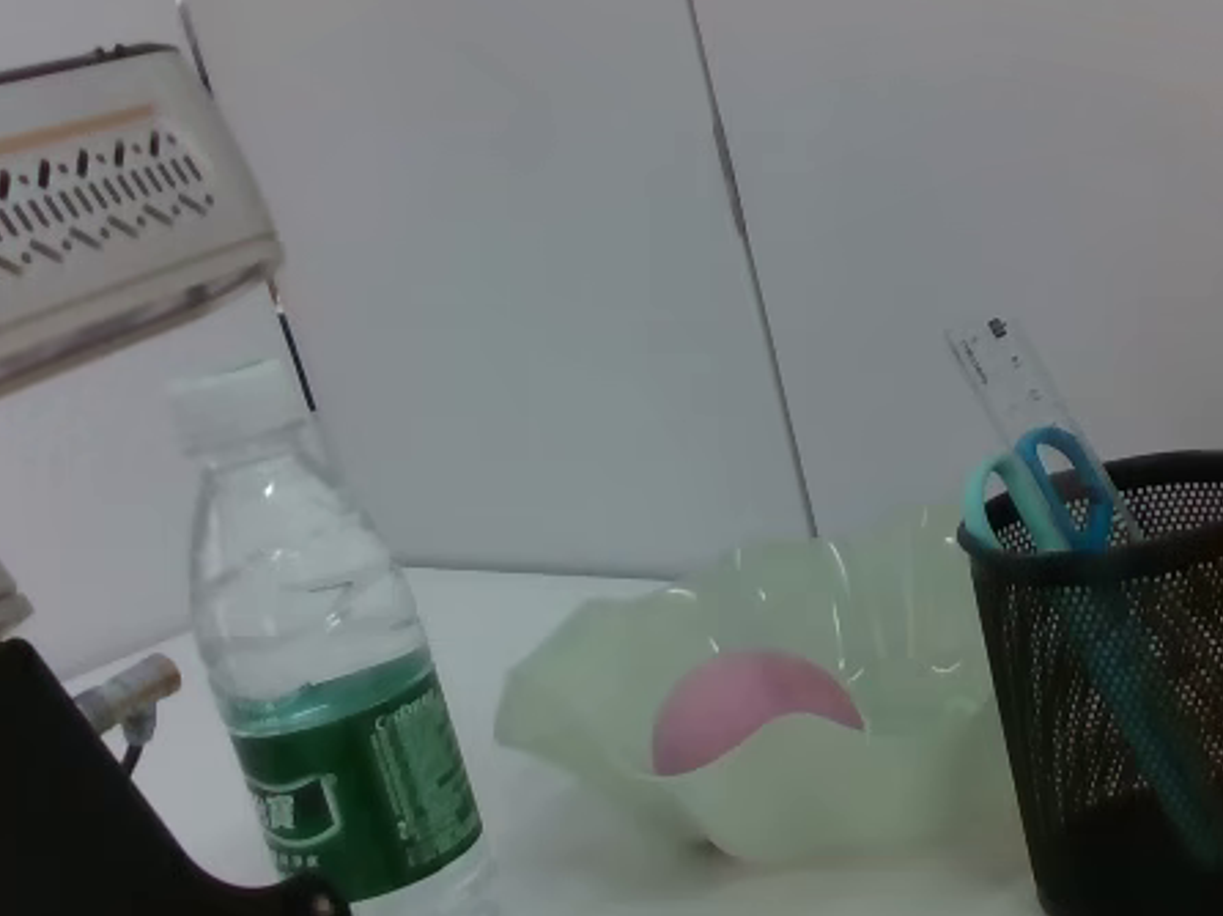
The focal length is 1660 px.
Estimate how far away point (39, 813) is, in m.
0.26
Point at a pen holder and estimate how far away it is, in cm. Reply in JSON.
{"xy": [1155, 695], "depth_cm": 39.4}
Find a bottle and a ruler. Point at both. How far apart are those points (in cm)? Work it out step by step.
Bottle: at (338, 673), depth ≈ 46.3 cm
Ruler: at (1007, 377), depth ≈ 44.4 cm
Gap across the image ≈ 20.1 cm
Depth gap = 46.3 − 44.4 = 1.9 cm
Total distance = √(gap across the image² + depth gap²) = √(20.1² + 1.9²) = 20.2 cm
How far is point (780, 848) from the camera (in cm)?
49.4
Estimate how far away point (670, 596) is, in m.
0.62
